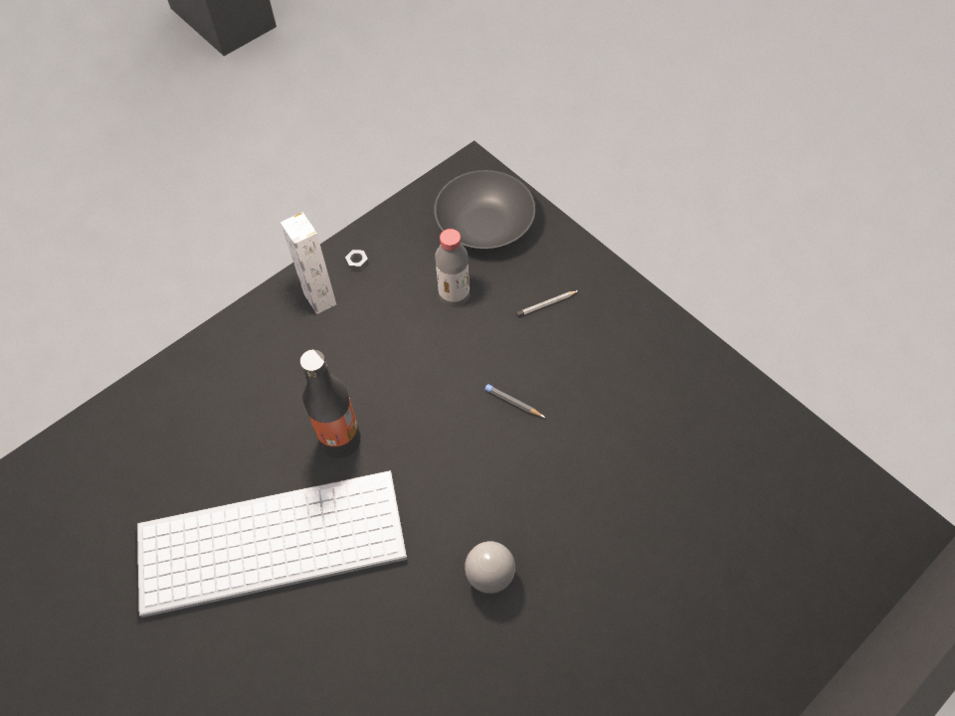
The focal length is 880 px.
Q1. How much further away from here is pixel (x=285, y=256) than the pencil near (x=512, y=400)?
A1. approximately 127cm

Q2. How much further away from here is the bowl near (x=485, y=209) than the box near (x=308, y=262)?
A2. approximately 21cm

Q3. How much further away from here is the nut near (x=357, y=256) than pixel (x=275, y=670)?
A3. approximately 33cm

